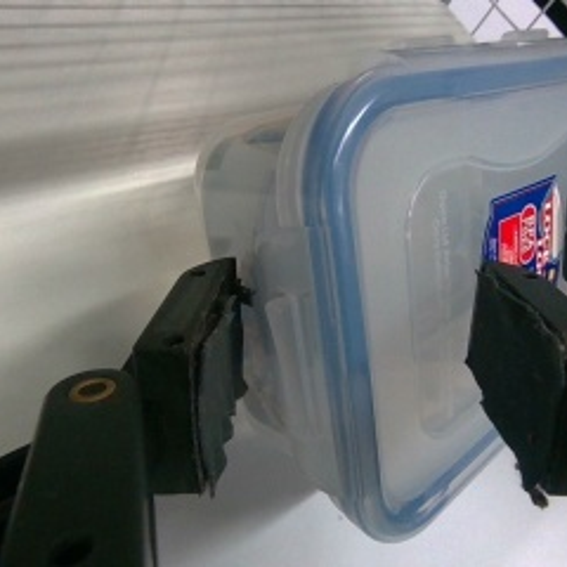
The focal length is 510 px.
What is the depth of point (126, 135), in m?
0.16
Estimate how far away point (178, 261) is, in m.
0.15
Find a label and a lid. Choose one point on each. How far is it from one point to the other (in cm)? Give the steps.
Label: at (523, 223), depth ~ 13.2 cm
Lid: at (440, 154), depth ~ 9.7 cm
Difference across the image ~ 3.2 cm
Depth difference = 13.2 - 9.7 = 3.5 cm
Distance = sqrt(difference across the image**2 + depth difference**2) = sqrt(3.2**2 + 3.5**2) = 4.7 cm
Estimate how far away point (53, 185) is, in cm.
14.4
